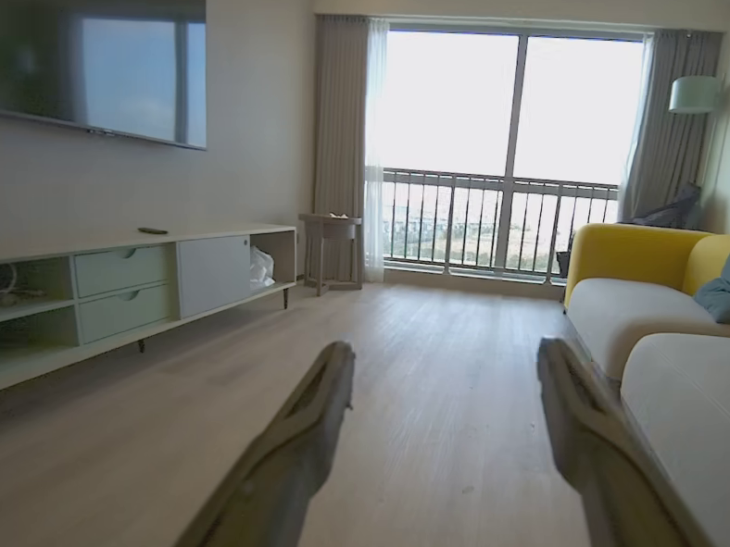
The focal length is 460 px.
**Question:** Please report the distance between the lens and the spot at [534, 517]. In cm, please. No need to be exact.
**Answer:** Maybe 101 cm.

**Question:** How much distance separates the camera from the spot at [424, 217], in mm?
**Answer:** Roughly 3668 mm.

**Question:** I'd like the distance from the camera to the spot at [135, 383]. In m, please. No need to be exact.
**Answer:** Around 1.75 m.

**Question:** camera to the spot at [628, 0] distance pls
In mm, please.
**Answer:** Roughly 2897 mm.

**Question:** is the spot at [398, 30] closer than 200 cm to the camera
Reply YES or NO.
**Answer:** NO.

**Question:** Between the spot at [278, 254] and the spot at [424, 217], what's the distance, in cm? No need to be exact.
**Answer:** About 142 cm.

